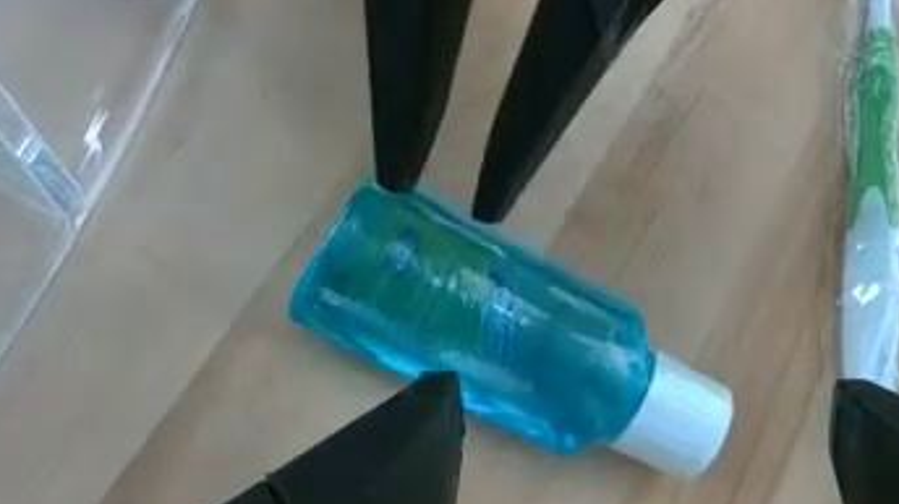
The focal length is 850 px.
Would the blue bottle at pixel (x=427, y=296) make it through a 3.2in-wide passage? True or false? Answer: True
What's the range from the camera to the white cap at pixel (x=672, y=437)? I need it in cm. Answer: The camera is 17.3cm from the white cap at pixel (x=672, y=437).
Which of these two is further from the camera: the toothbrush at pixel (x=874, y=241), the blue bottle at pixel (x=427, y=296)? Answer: That's the toothbrush.
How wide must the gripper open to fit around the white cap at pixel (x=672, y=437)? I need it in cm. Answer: My estimate is 1.9cm.
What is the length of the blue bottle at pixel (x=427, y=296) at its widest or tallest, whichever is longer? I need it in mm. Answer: My estimate is 88mm.
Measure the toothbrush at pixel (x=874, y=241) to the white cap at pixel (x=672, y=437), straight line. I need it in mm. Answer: Best guess: 78mm.
